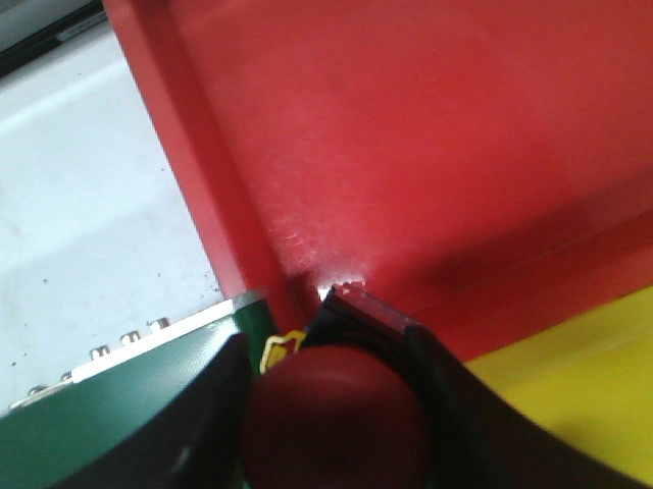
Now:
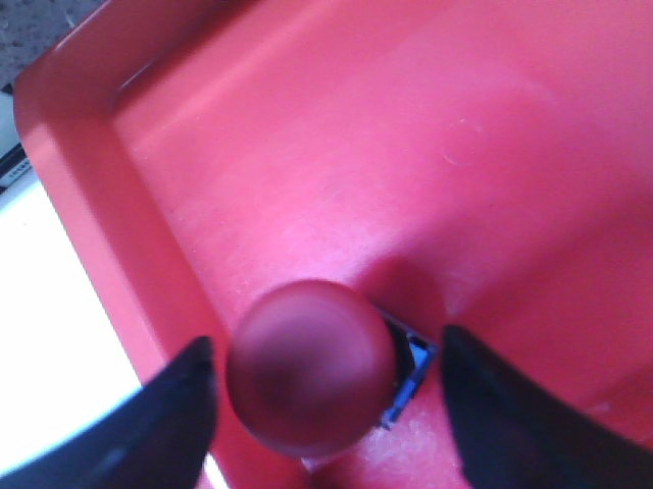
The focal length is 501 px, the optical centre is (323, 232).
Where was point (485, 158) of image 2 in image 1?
[444, 77]
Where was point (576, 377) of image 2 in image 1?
[475, 227]
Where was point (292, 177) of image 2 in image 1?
[306, 70]
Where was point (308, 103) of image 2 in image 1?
[327, 16]
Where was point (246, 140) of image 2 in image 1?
[275, 36]
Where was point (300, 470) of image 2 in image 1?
[284, 273]
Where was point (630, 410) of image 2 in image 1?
[504, 249]
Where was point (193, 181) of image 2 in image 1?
[229, 61]
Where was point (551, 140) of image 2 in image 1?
[489, 71]
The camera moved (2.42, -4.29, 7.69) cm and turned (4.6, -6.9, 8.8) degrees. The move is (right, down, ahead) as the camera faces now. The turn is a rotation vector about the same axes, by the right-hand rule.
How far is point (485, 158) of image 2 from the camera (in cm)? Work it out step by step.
Same point in image 1: (444, 77)
Lens distortion: small
Corrected for the turn = (444, 77) rotated by (-4.6, 6.9, -8.8) degrees = (483, 94)
Parallax in y = 94 − 158 = -64 px
Pixels from centre = 94 − 232 = -138 px
Depth = (focal length × move down − pixels from centre × move ahead) / parallax = (501 × (-4.29) − (-138) × 7.69) / (-64) = (-2149.29 − (-1061.22)) / (-64) = -1088.07 / (-64) = 17.0 cm
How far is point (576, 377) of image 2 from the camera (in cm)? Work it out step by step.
Same point in image 1: (475, 227)
Lens distortion: small
Corrected for the turn = (475, 227) rotated by (-4.6, 6.9, -8.8) degrees = (544, 239)
Parallax in y = 239 − 377 = -138 px
Pixels from centre = 239 − 232 = 7 px
Depth = (focal length × move down − pixels from centre × move ahead) / parallax = (501 × (-4.29) − 7 × 7.69) / (-138) = (-2149.29 − 53.83) / (-138) = -2203.12 / (-138) = 16.0 cm
